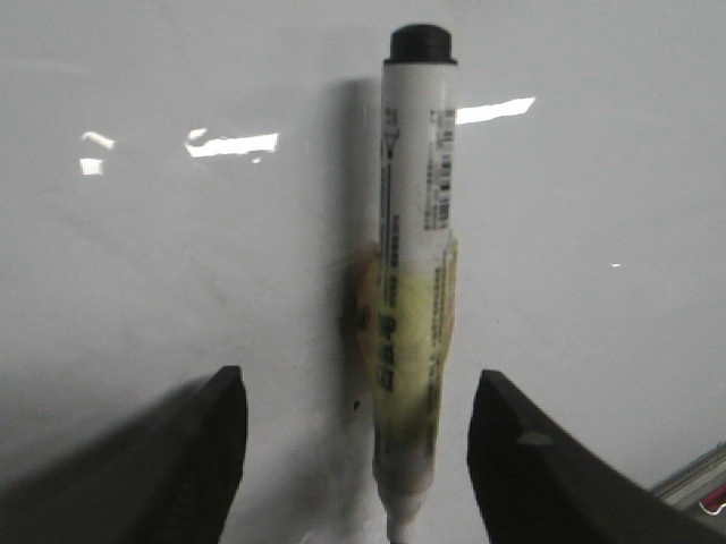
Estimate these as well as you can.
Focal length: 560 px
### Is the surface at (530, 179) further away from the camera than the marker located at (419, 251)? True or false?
True

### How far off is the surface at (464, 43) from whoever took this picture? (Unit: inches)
5.6 inches

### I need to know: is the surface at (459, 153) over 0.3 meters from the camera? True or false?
False

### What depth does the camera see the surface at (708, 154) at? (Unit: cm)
20.3 centimeters

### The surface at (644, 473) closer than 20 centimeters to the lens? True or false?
False

